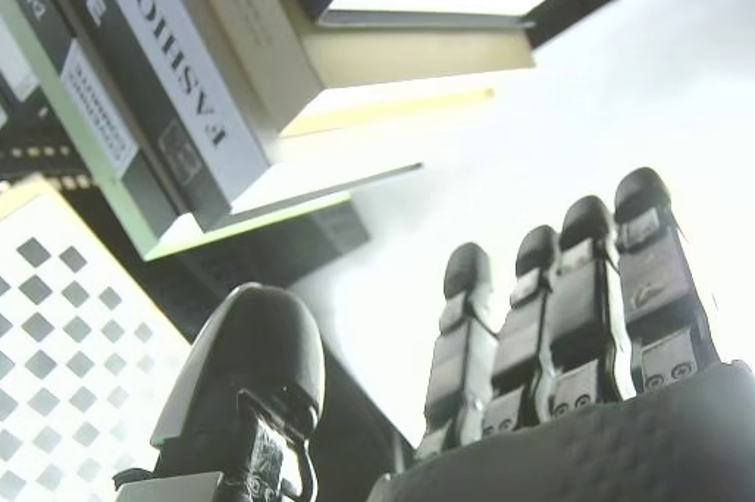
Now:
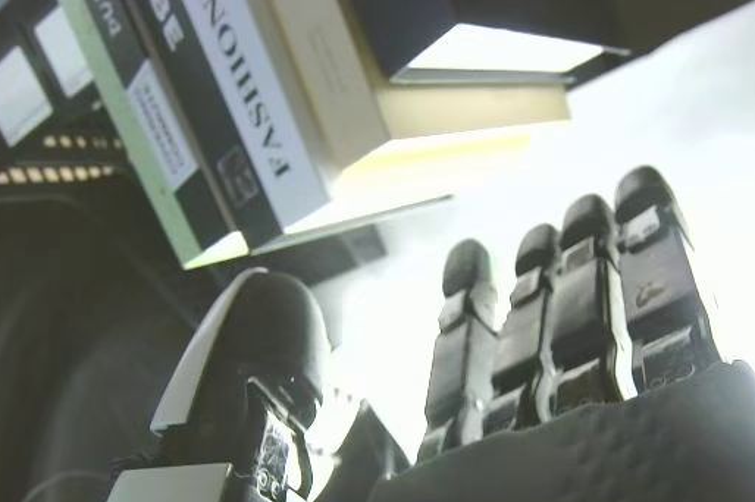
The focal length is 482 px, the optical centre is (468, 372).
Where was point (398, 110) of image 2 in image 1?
[330, 57]
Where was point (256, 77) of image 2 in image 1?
[179, 38]
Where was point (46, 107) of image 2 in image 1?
[1, 115]
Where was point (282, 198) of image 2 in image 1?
[224, 169]
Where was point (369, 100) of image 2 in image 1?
[297, 49]
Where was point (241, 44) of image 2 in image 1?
[160, 6]
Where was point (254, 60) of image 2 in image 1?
[176, 21]
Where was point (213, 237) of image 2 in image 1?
[165, 222]
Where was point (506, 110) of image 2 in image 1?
[458, 57]
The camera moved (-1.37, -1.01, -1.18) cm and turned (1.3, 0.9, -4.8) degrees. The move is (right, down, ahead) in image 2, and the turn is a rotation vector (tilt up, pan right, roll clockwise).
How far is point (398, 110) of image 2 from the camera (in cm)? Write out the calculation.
Same point in image 1: (330, 57)
Lens distortion: small
Corrected for the turn = (330, 57) rotated by (-1.3, -0.9, 4.8) degrees = (350, 61)
Parallax in y = 61 - 110 = -49 px
Pixels from centre = 61 - 372 = -311 px
Depth = (focal length × move down - pixels from centre × move ahead) / parallax = (482 × (-1.01) - (-311) × (-1.18)) / (-49) = (-486.82 - 366.98) / (-49) = -853.8 / (-49) = 17.4 cm
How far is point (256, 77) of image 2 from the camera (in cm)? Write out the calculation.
Same point in image 1: (179, 38)
Lens distortion: small
Corrected for the turn = (179, 38) rotated by (-1.3, -0.9, 4.8) degrees = (202, 28)
Parallax in x = 202 - 256 = -54 px
Pixels from centre = 202 - 468 = -266 px
Depth = (focal length × move right - pixels from centre × move ahead) / parallax = (482 × (-1.37) - (-266) × (-1.18)) / (-54) = (-660.34 - 313.88) / (-54) = -974.22 / (-54) = 18.0 cm
